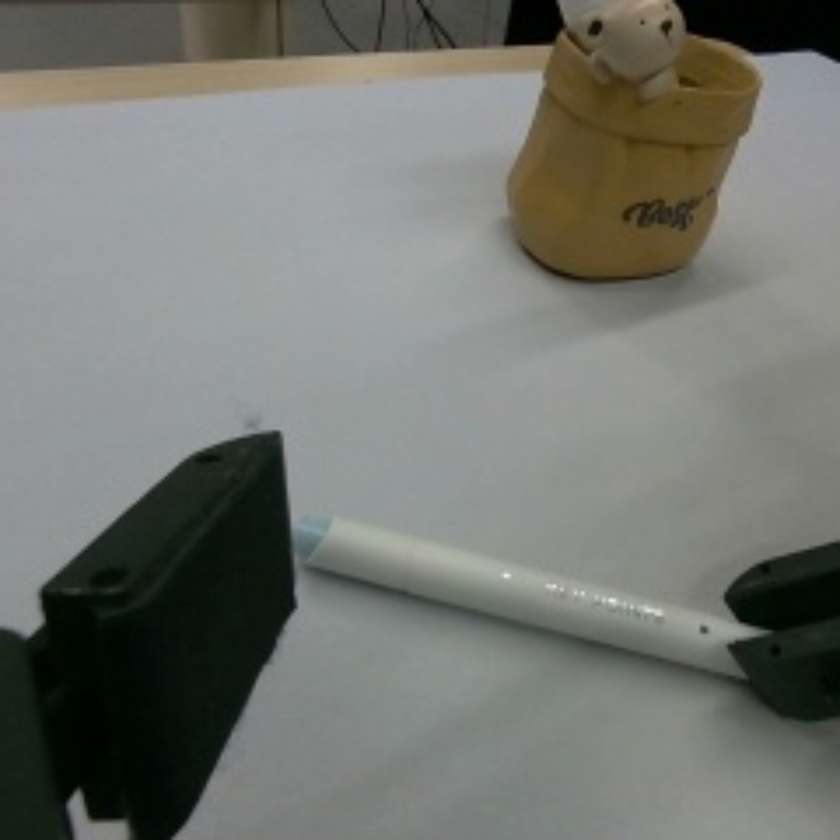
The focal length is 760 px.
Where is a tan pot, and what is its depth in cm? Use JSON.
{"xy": [624, 159], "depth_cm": 26.5}
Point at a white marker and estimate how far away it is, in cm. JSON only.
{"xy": [505, 589], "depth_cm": 17.9}
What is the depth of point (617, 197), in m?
0.274
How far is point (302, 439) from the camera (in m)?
0.215
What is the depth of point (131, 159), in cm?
31.4
